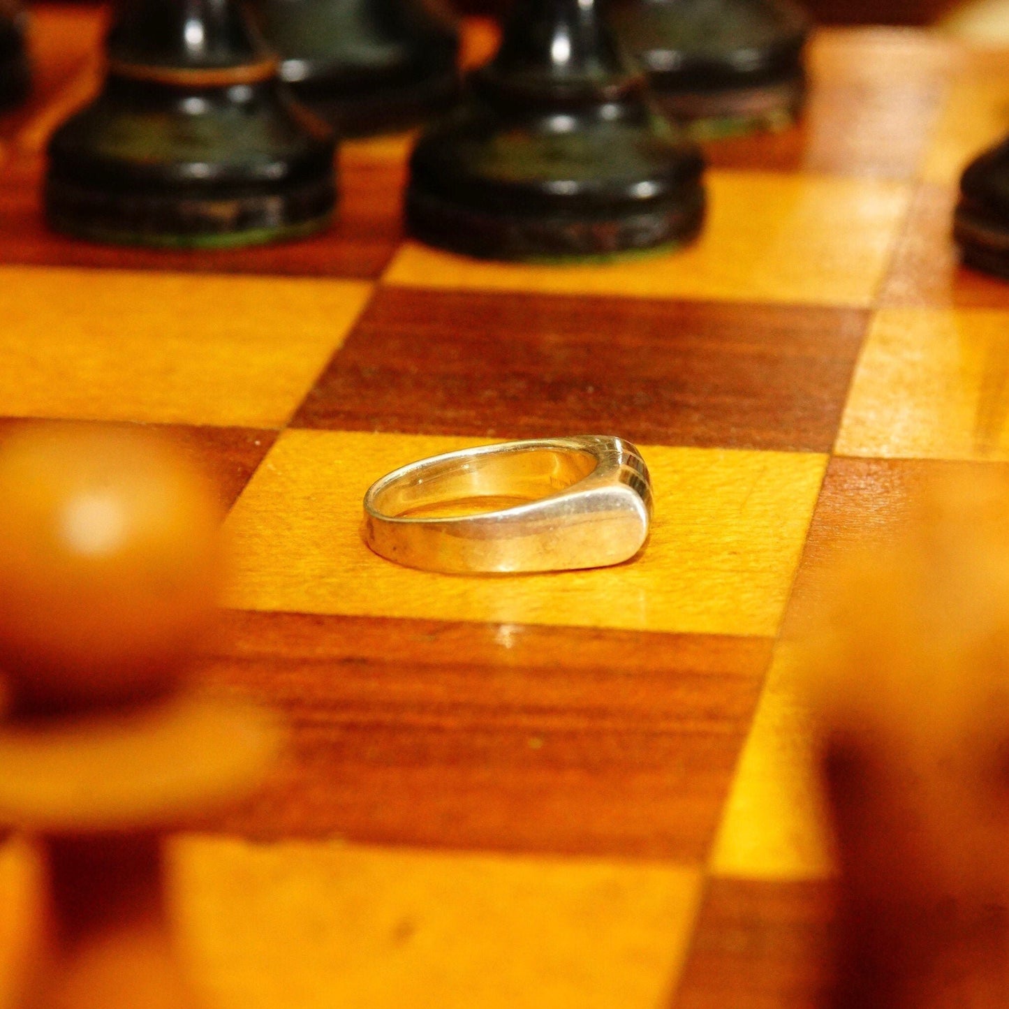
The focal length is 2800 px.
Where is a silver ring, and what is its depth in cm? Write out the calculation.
Pixel: (532, 516)
Opposite edges: (364, 519), (651, 496)
Apparent size = sqrt((651 - 364)^2 + (519 - 496)^2) = 288 px
Physical size: about 2.1 cm
Distance = focal length * physical size / apparent size = 2800 * 2.1 / 288 = 20.4 cm
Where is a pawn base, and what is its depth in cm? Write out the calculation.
Pixel: (552, 229)
Opposite edges: (408, 227), (700, 227)
Apparent size = 700 - 408 = 292 px
Physical size: about 2.9 cm
Distance = focal length * physical size / apparent size = 2800 * 2.9 / 292 = 27.8 cm
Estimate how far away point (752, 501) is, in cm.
22.1
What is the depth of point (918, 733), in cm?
14.1
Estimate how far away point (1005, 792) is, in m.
0.143
